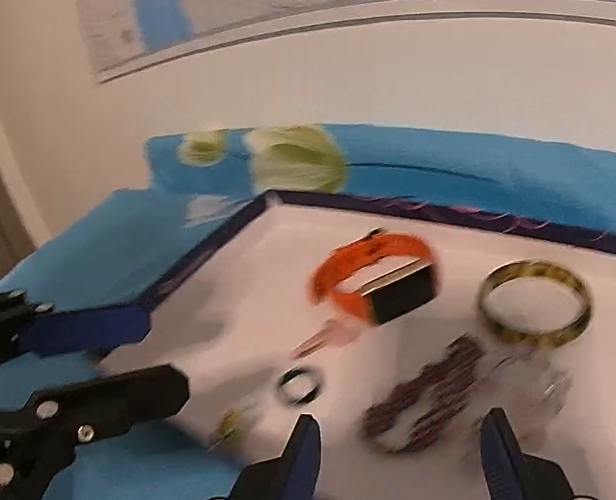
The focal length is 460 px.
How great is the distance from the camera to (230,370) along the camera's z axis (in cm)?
23.9

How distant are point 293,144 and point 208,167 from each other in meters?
0.13

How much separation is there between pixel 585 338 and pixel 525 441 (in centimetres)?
6.9

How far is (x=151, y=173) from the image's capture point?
0.59 meters

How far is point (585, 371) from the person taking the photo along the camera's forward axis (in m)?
0.17

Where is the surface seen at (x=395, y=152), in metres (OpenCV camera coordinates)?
(0.068, -0.079, 0.356)

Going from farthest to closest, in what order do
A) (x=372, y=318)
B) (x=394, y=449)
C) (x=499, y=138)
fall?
(x=499, y=138) > (x=372, y=318) > (x=394, y=449)

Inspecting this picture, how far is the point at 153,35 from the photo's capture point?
491 millimetres

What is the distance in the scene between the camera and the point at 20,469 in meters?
0.09

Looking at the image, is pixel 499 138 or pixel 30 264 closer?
pixel 499 138

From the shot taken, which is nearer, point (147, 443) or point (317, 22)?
point (147, 443)

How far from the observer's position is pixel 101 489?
19.3 centimetres

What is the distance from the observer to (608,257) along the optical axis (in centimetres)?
20.9

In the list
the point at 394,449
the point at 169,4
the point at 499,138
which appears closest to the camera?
the point at 394,449

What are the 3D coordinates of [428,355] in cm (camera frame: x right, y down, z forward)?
(5.7, 5.1, 20.9)

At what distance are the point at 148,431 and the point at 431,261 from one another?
0.578 feet

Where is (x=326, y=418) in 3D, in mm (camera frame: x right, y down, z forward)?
(7, 76, 196)

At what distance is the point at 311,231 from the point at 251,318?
8.8cm

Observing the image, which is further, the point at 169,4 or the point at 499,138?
the point at 169,4

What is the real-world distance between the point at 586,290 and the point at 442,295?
7.9 centimetres

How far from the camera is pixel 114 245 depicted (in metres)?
0.42

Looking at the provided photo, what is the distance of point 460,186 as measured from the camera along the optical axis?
1.061 ft

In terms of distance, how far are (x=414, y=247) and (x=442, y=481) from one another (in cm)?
14.5
